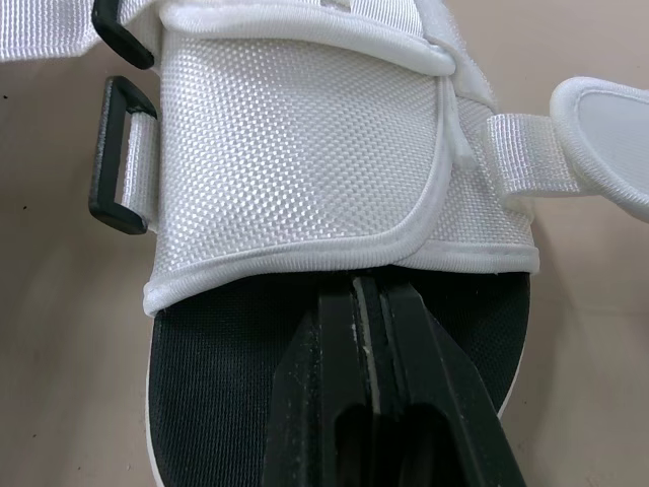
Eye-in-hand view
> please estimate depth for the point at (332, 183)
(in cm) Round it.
8 centimetres
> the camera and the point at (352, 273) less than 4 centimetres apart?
no
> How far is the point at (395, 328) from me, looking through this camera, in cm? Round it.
7 centimetres
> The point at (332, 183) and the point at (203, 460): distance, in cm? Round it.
7 centimetres
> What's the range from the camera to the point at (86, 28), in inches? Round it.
4 inches
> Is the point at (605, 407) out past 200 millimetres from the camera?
no
